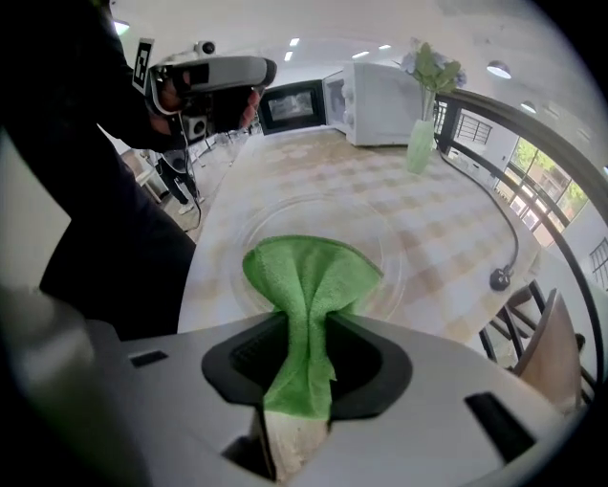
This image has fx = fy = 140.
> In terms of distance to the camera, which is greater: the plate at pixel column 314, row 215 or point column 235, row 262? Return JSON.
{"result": "plate at pixel column 314, row 215"}
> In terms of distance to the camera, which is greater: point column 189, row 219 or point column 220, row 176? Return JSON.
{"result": "point column 220, row 176"}
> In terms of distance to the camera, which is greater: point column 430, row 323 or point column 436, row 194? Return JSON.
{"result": "point column 436, row 194"}
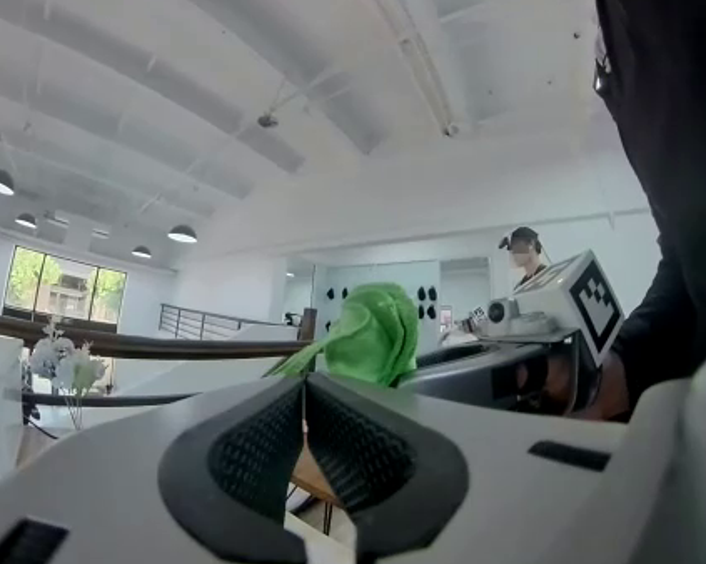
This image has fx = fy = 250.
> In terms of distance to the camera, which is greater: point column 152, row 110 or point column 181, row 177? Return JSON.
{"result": "point column 181, row 177"}
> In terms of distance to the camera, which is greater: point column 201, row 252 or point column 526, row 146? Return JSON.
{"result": "point column 201, row 252"}
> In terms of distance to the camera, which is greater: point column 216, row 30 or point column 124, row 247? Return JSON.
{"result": "point column 124, row 247"}
